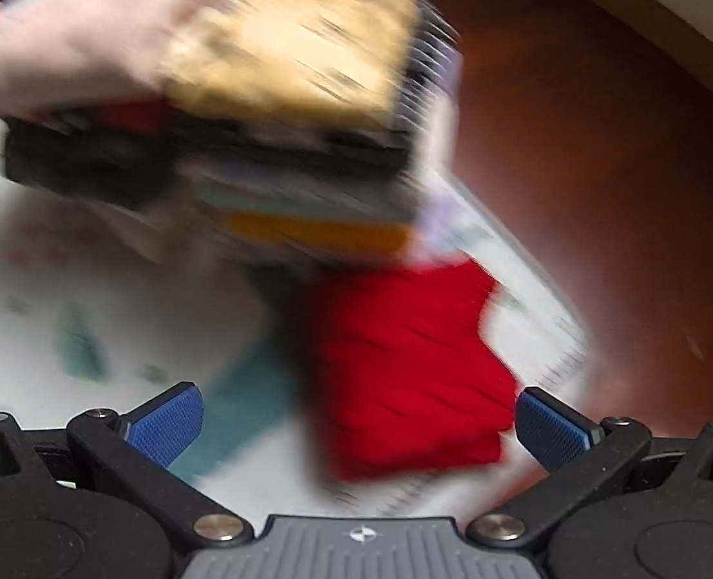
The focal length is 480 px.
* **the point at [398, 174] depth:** 30.1 cm
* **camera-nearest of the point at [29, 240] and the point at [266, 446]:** The point at [266, 446]
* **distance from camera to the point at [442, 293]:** 43.9 cm
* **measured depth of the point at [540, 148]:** 59.9 cm
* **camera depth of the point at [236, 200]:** 38.5 cm
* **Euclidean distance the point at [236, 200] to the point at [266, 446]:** 22.7 cm
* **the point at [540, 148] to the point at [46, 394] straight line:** 68.1 cm
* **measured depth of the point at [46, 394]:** 43.6 cm
